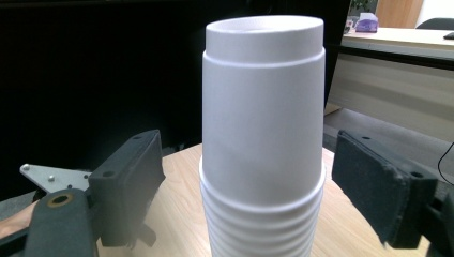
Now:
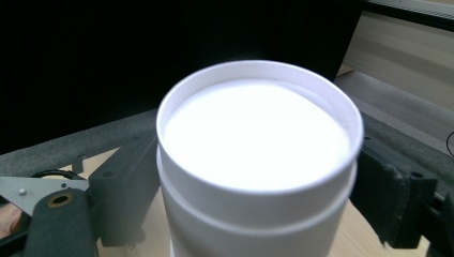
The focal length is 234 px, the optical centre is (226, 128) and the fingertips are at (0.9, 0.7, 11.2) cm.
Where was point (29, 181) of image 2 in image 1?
[57, 171]
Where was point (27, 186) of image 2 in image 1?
[55, 174]
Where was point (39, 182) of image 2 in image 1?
[65, 172]
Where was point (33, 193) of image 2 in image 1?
[60, 180]
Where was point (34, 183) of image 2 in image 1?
[61, 173]
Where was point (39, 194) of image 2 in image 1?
[64, 181]
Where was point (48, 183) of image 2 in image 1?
[73, 173]
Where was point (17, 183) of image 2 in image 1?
[47, 171]
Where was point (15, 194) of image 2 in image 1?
[45, 180]
